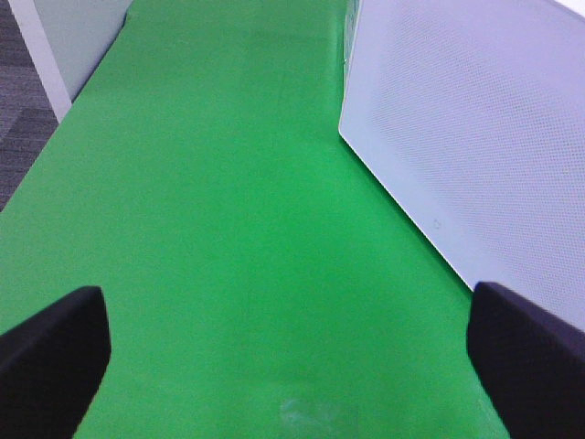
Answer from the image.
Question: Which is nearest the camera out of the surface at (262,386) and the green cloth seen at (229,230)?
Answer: The surface at (262,386)

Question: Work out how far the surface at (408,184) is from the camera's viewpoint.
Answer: 46.6 centimeters

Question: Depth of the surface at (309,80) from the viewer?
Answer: 65.8 centimeters

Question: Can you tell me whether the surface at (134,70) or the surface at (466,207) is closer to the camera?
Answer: The surface at (466,207)

